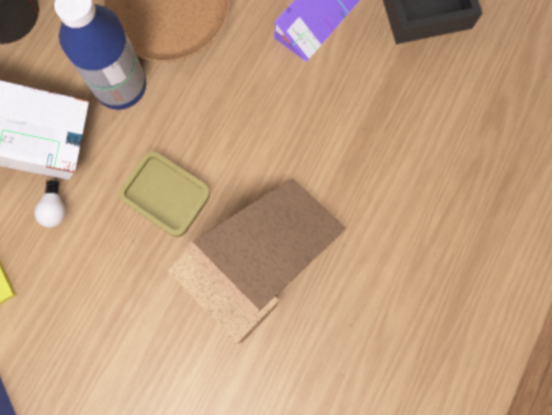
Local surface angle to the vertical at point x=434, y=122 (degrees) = 90°
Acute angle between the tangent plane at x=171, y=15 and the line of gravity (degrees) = 90°
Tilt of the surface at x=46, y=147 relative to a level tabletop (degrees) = 24°
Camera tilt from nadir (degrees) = 11°
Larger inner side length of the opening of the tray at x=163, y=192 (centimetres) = 6.8 cm
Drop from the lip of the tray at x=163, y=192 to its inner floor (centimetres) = 0.8 cm
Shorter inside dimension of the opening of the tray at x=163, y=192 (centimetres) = 5.0 cm
